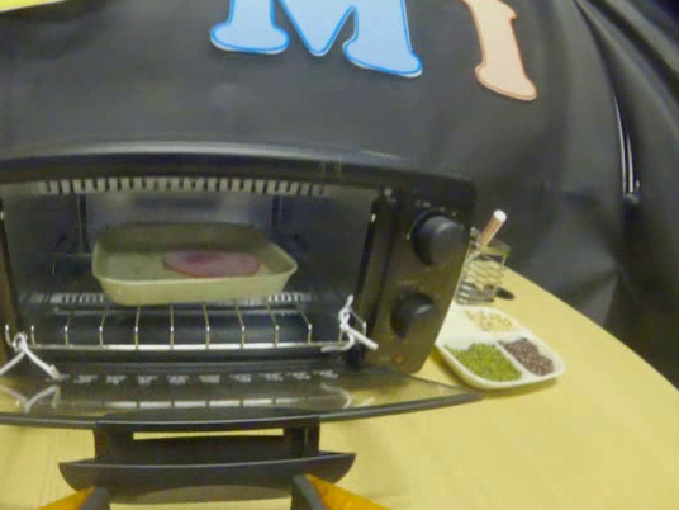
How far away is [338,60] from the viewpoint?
0.583 meters

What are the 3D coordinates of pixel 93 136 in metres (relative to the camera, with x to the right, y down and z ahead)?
(-0.318, -0.201, 0.463)

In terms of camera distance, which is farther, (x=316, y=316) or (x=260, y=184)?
(x=316, y=316)

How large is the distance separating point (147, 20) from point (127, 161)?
43.4 cm

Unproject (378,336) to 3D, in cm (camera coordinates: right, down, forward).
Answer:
(3.1, 6.8, 30.5)

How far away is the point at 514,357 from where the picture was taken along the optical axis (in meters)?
0.413

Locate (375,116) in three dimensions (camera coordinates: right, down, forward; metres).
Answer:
(0.074, -0.252, 0.631)

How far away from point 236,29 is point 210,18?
1.65 inches

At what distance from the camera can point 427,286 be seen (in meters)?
0.305

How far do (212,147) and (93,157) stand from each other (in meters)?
0.067

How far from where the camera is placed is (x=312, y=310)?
1.174 ft

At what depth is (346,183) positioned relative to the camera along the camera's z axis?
25.1 centimetres

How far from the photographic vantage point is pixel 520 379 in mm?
371

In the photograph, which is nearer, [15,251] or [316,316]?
[15,251]

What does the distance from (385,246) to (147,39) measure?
47.3 cm

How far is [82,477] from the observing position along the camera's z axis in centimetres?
10.7

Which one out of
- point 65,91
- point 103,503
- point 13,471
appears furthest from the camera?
point 65,91

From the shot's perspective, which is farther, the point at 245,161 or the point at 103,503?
the point at 245,161

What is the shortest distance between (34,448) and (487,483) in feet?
1.081

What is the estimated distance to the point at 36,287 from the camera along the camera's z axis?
25.1cm

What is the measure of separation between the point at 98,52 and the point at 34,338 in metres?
0.459

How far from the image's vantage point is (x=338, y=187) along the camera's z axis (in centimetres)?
25.3

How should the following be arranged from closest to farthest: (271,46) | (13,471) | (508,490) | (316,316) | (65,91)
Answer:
(13,471) < (508,490) < (316,316) < (65,91) < (271,46)
